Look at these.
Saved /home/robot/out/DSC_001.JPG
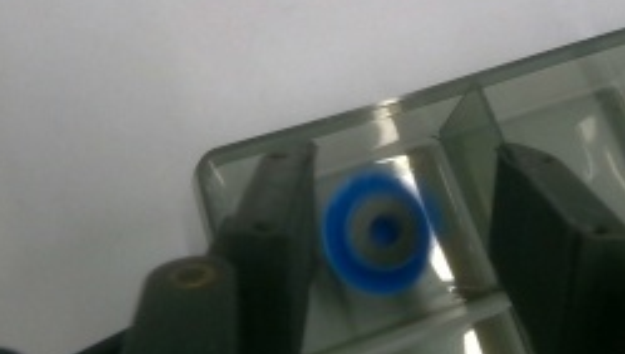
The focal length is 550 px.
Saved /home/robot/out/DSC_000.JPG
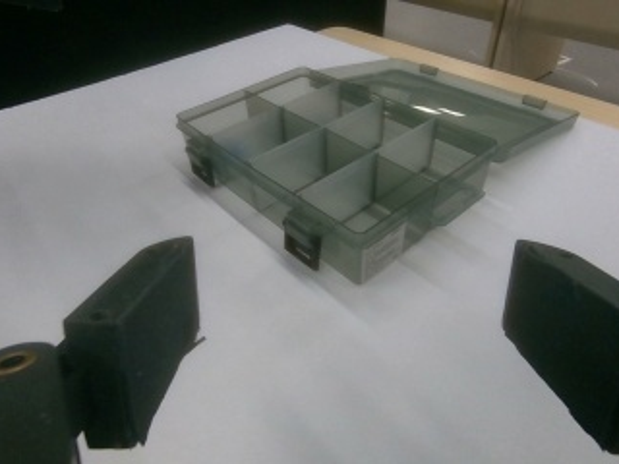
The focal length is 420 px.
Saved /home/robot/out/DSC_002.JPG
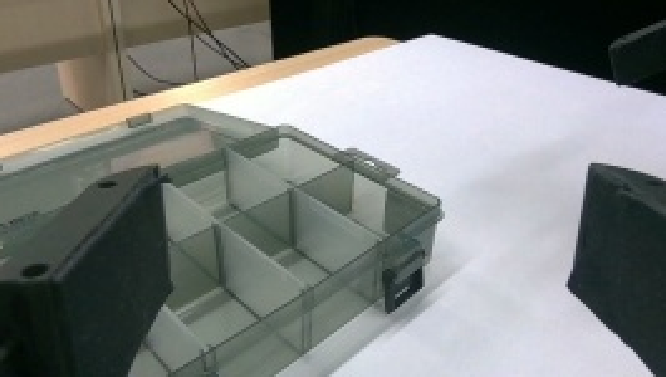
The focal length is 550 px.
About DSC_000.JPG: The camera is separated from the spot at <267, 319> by 0.226 m.
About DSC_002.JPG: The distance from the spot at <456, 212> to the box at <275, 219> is 0.125 m.
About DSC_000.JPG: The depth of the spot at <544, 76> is 1.938 m.
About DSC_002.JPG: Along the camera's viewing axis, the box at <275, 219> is 0.298 m out.
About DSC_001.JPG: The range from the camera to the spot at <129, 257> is 0.153 m.
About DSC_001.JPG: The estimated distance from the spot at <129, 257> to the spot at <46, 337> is 0.028 m.
